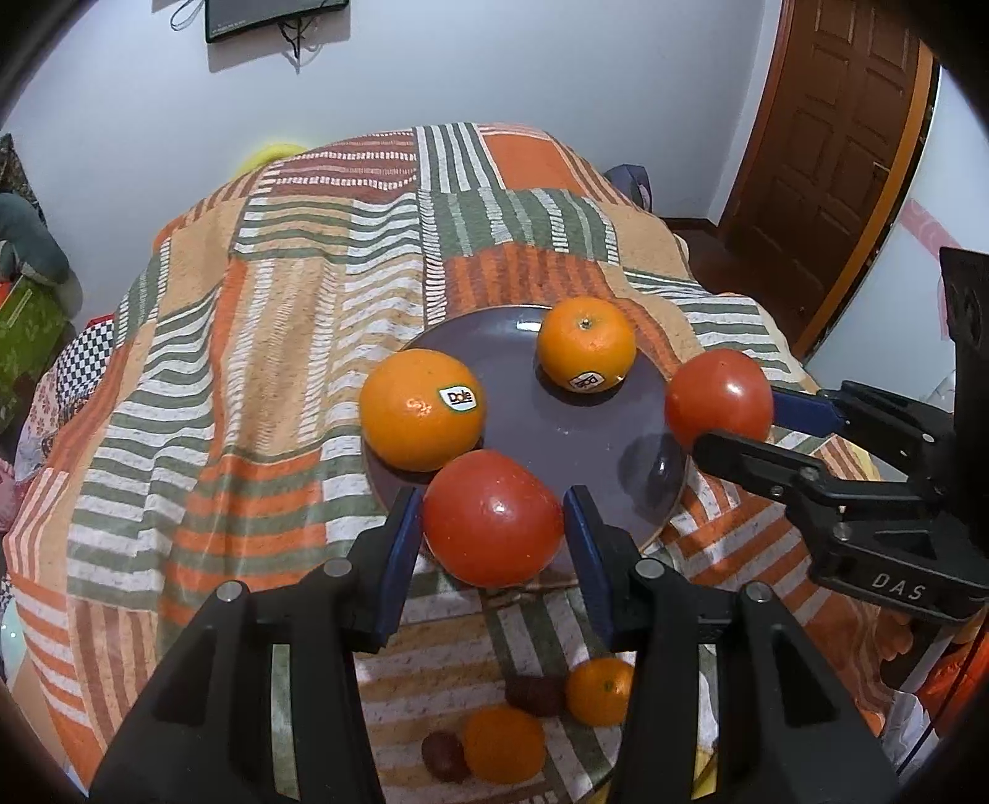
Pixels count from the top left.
Input: Which one's further back, the dark purple plate or the stickered orange?
Output: That's the dark purple plate.
Input: Could you figure out which of the striped patchwork blanket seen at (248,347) and the red tomato is farther away?
Output: It would be the striped patchwork blanket.
Input: Would you say the stickered orange is wider than 46 mm? Reply YES or NO.
Output: YES
